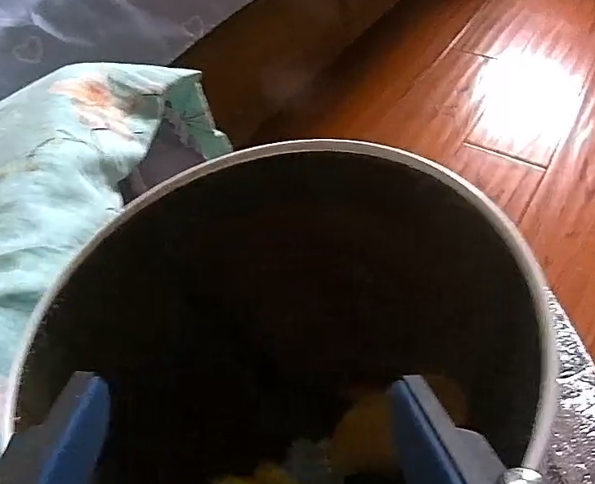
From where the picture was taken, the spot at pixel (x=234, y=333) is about 27.0 centimeters away.
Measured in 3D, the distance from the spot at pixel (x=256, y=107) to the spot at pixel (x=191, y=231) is 72.3 centimeters.
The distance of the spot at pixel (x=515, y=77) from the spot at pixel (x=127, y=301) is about 96.4 centimeters.
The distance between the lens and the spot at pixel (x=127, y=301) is 22.8 centimeters.
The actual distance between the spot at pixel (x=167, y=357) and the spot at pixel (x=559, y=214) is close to 67.0 centimeters.
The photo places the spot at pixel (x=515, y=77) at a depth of 93.9 centimeters.
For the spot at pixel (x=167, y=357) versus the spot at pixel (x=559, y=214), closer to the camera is the spot at pixel (x=167, y=357).
